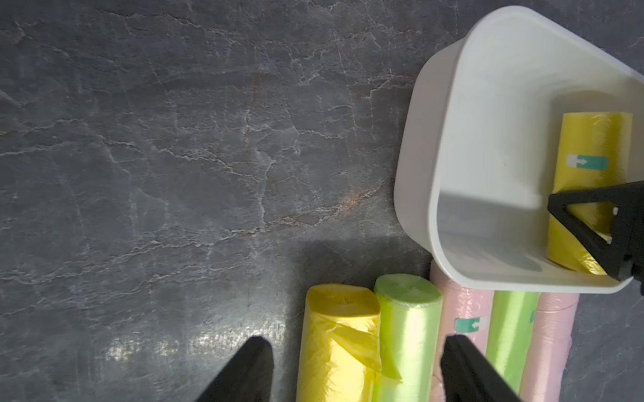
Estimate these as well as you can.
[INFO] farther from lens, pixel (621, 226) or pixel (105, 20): Pixel (621, 226)
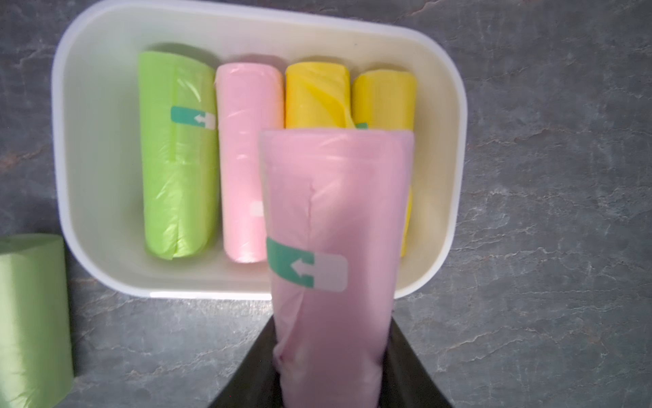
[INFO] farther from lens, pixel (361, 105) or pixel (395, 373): Pixel (361, 105)
